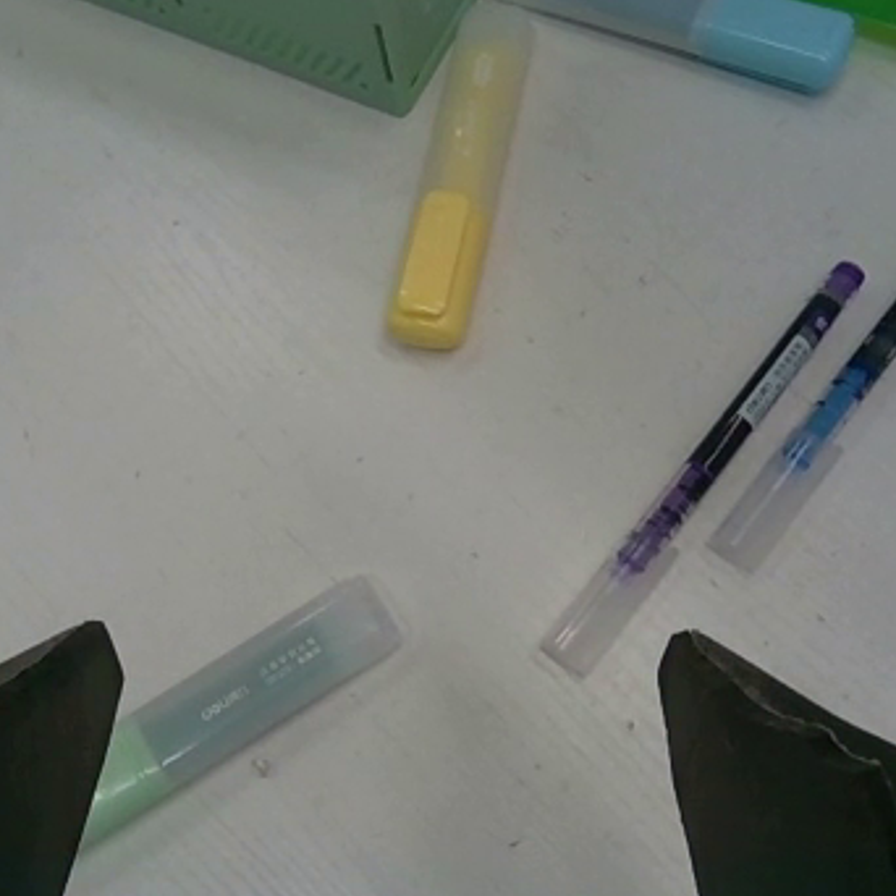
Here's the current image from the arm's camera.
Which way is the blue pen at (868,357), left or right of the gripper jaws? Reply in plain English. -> Aligning the TCP with the blue pen at (868,357) requires a shift to the right.
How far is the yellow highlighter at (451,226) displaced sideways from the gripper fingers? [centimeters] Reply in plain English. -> In the left-right direction, the yellow highlighter at (451,226) is displaced from the claw by 1.1 centimeters right.
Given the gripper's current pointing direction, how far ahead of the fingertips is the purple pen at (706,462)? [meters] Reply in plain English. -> To be level with the purple pen at (706,462), the gripper must still advance 0.114 meters.
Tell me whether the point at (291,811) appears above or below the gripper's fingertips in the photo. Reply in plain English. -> The point at (291,811) appears below the gripper's fingertips in the photo.
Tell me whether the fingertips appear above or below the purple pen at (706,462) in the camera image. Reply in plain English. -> The fingertips appear below the purple pen at (706,462) in the camera image.
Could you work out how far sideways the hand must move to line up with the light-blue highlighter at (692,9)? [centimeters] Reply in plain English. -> The left-right offset of the light-blue highlighter at (692,9) with respect to the end effector is 8.5 centimeters right.
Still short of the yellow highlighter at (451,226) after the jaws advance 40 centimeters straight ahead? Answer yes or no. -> No
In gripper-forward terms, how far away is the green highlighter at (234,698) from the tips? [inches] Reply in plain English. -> Along the tool axis, the green highlighter at (234,698) sits beyond the tool tip by 2.5 inches.
